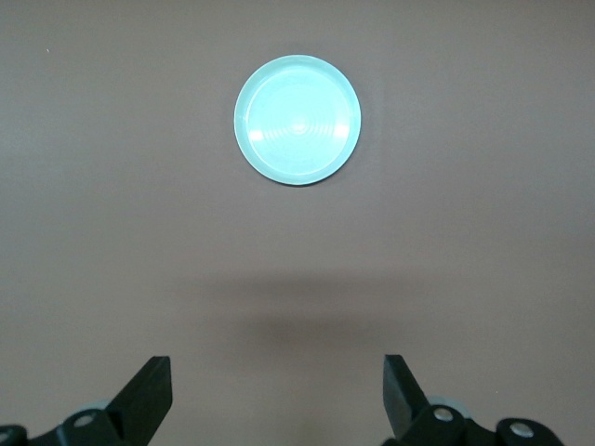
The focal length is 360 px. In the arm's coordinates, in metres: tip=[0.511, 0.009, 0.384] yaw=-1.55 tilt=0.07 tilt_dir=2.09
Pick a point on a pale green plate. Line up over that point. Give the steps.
Pale green plate: at (296, 118)
Going straight down, the gripper lands at: (310, 236)
Offset right in the image ~ -0.018 m
Offset up in the image ~ 0.176 m
Image right, in the arm's axes = (cos(yaw), sin(yaw)) = (cos(-1.55), sin(-1.55)) = (0.021, -1.000)
Image up, in the arm's axes = (-sin(yaw), cos(yaw)) = (1.000, 0.021)
Move = offset right * image right + offset up * image up = -0.018 * (0.021, -1.000) + 0.176 * (1.000, 0.021) = (0.176, 0.022) m
Goal = tip + move = (0.511, 0.009) + (0.176, 0.022) = (0.687, 0.031) m
Distance to move = sqrt(0.176**2 + 0.022**2) = 0.177 m
Already lined up (within 0.02 m)? 0.177 >= 0.02, so no
